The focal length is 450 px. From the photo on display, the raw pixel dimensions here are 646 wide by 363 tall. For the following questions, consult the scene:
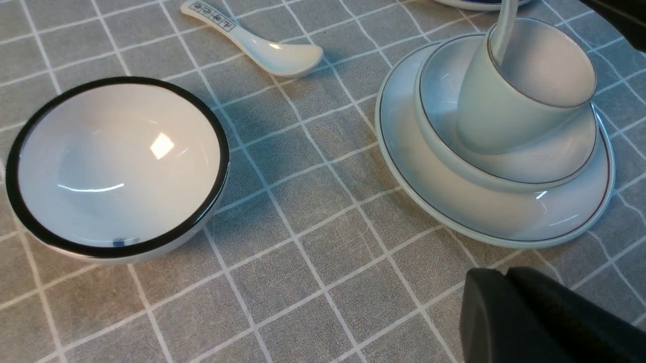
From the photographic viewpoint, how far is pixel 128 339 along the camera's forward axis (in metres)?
0.254

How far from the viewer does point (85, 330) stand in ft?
0.828

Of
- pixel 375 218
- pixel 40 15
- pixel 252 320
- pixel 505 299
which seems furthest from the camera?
pixel 40 15

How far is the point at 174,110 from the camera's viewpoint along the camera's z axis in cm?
27.4

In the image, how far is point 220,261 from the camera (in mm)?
281

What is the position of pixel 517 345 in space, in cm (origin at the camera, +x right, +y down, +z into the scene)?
(3.6, 2.9, 8.5)

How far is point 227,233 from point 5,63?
20.5 centimetres

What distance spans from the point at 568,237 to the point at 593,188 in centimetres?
5.0

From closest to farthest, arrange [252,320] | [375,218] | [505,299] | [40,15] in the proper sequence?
[505,299] → [252,320] → [375,218] → [40,15]

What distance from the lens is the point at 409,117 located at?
12.99 inches

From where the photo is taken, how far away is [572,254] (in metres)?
0.319

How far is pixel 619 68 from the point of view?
0.418m

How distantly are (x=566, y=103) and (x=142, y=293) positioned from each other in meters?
0.275

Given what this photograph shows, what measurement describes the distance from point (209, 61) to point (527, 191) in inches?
9.70

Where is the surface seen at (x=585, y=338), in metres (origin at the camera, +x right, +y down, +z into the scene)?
(0.048, 0.028, 0.085)

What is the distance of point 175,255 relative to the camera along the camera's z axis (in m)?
0.279

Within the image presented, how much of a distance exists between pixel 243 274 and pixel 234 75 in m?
0.156

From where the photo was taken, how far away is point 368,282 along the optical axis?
289 mm

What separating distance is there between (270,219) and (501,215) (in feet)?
0.518

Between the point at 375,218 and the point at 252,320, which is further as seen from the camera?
the point at 375,218

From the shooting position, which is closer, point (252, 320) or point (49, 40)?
point (252, 320)

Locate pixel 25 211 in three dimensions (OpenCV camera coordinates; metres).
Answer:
(-0.148, 0.012, 0.227)

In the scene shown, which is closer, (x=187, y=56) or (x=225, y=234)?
(x=225, y=234)
